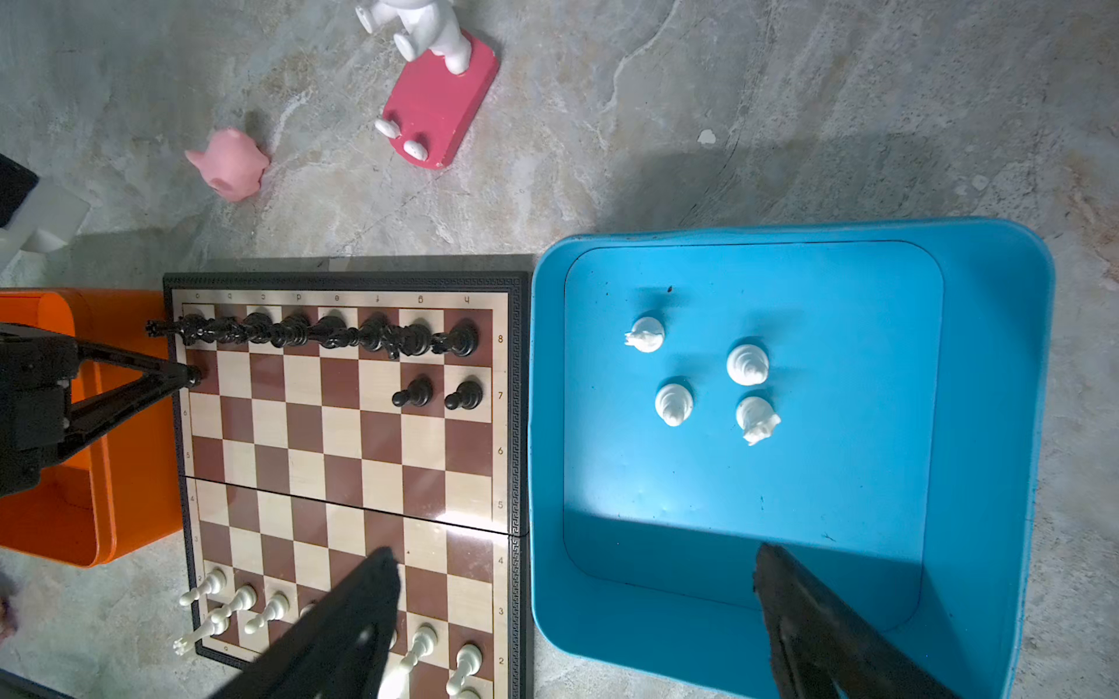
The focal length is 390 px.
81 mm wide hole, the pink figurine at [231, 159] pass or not yes
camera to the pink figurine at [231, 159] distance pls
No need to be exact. 25 cm
